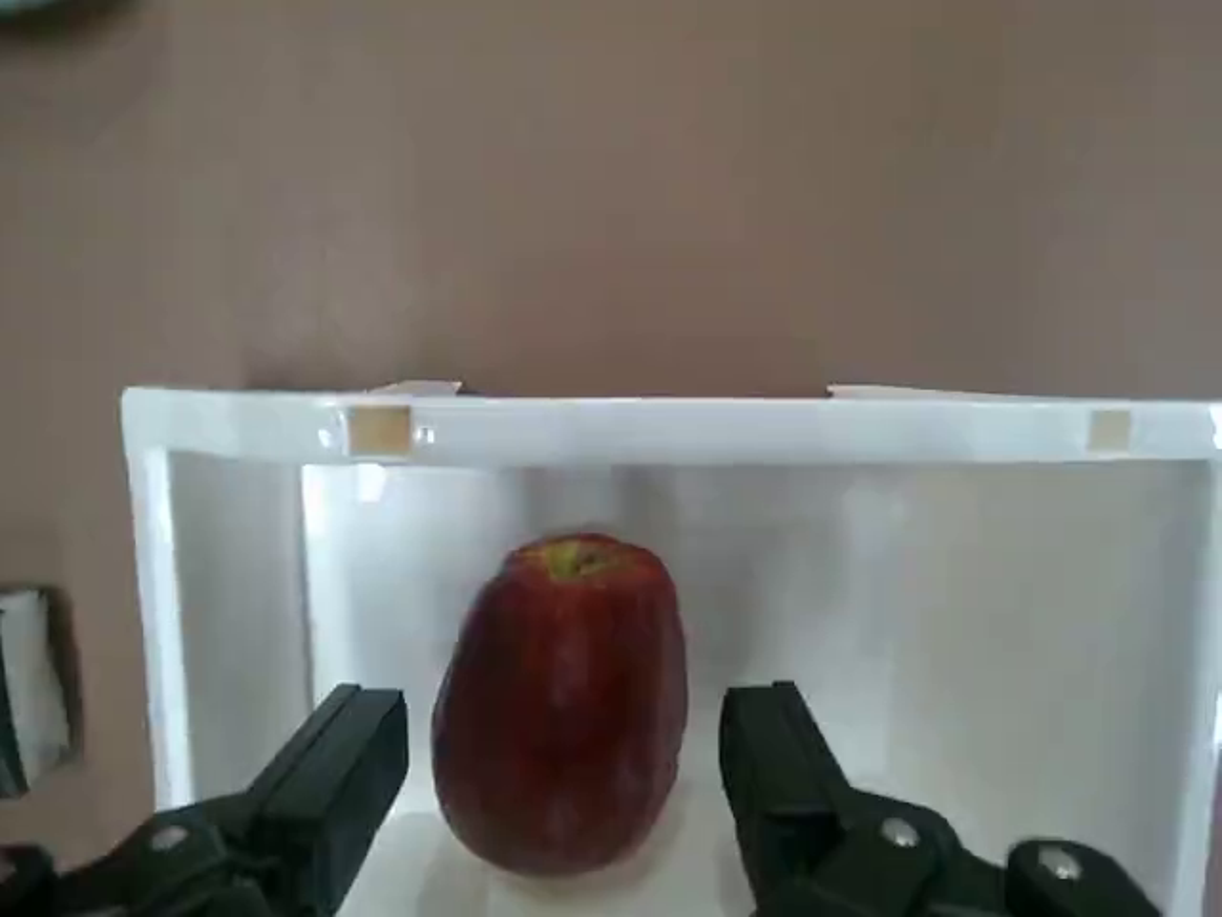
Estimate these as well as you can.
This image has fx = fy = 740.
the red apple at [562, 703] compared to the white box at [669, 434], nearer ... The white box.
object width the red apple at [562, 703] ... 66 millimeters.
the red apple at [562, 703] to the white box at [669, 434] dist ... 81 millimeters.
